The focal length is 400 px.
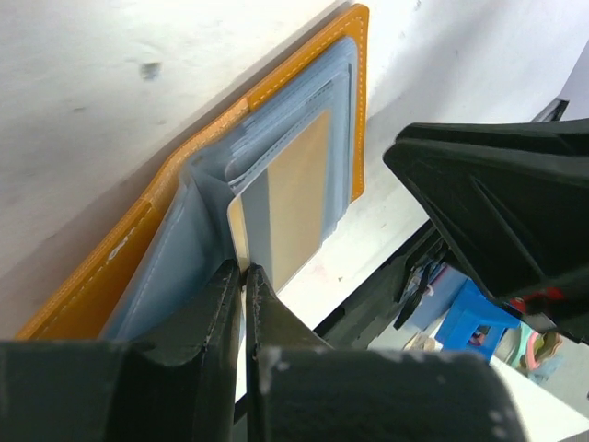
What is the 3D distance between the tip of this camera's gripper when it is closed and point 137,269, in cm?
5.0

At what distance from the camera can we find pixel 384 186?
255 mm

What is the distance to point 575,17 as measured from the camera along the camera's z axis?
40.3cm

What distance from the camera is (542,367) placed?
2482 mm

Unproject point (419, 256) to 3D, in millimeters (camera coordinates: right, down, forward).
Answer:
(122, 35, 403)

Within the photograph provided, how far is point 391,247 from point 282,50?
23.4cm

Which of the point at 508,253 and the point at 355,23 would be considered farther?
the point at 508,253

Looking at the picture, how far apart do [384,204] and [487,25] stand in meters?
0.122

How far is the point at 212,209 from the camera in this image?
11.8 centimetres

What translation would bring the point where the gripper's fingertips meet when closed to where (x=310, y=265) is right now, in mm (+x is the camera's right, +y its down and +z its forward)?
(28, 7, 84)

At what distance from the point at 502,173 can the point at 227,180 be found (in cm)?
11.1

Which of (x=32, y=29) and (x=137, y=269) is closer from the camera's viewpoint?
(x=32, y=29)

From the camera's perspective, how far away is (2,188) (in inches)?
3.26

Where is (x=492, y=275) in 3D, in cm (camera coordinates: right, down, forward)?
(8.6, 2.4, 18.0)

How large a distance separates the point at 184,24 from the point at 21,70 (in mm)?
40

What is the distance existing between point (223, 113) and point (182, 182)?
2.6 centimetres

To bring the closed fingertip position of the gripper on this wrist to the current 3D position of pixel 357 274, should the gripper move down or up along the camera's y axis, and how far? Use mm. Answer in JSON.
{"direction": "down", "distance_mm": 22}

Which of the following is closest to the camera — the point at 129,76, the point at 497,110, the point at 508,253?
the point at 129,76

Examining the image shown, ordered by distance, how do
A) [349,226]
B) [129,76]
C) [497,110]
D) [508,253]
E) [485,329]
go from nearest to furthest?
1. [129,76]
2. [508,253]
3. [349,226]
4. [497,110]
5. [485,329]

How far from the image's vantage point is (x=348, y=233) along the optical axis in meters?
0.252

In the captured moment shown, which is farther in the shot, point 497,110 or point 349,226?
point 497,110

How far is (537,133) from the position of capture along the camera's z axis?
0.566ft

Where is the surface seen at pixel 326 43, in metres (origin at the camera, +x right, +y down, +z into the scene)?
(0.010, -0.060, 0.136)

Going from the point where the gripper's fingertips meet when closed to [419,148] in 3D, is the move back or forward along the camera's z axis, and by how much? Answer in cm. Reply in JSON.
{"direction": "forward", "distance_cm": 2.6}

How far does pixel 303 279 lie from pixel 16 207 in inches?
6.60

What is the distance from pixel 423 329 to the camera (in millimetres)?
776

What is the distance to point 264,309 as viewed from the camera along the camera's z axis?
0.315ft
